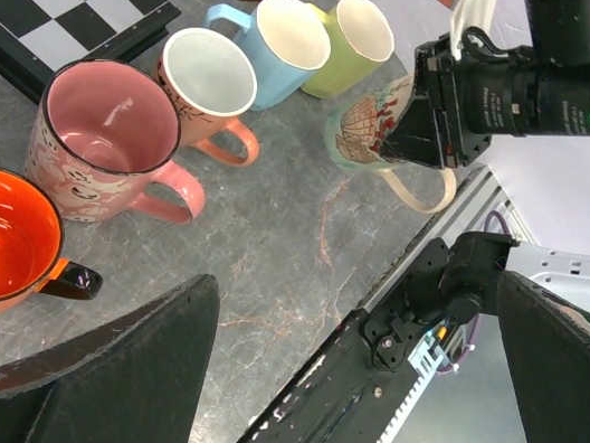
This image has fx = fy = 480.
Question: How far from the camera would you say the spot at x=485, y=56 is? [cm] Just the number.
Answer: 33.8

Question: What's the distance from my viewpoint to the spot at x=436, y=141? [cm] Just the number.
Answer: 38.1

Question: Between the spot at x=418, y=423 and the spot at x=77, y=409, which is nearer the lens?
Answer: spot at x=77, y=409

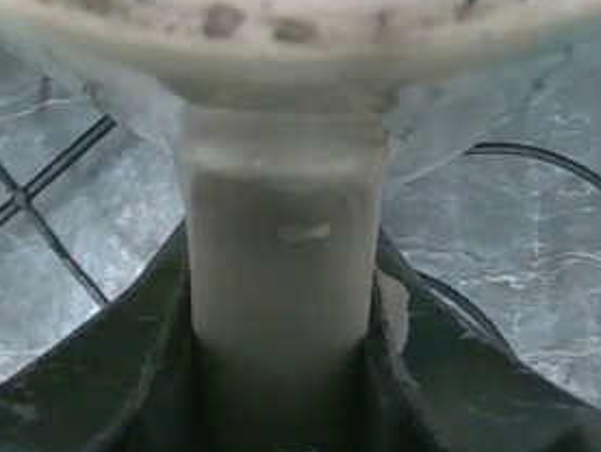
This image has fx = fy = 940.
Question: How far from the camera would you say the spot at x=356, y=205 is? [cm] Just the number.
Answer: 8.6

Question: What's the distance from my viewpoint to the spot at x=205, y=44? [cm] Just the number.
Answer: 5.9

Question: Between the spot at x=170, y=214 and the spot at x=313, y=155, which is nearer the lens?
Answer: spot at x=313, y=155

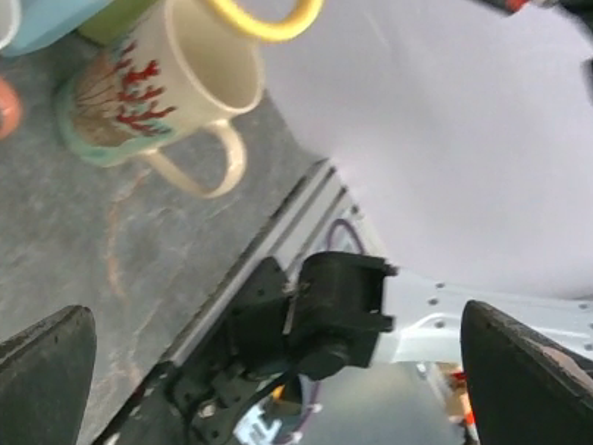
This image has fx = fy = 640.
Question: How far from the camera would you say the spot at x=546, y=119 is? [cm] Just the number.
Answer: 68.8

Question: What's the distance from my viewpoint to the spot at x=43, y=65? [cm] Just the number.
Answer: 47.8

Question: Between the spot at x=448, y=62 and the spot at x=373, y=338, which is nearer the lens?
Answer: spot at x=373, y=338

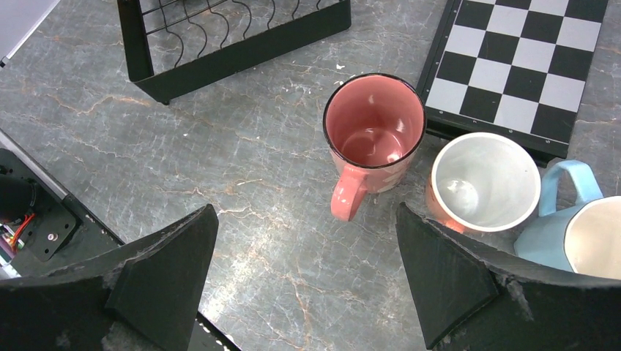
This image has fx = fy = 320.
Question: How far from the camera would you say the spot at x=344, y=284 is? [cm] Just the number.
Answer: 35.1

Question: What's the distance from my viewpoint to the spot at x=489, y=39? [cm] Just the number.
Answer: 34.9

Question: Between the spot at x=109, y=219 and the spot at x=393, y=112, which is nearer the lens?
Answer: spot at x=393, y=112

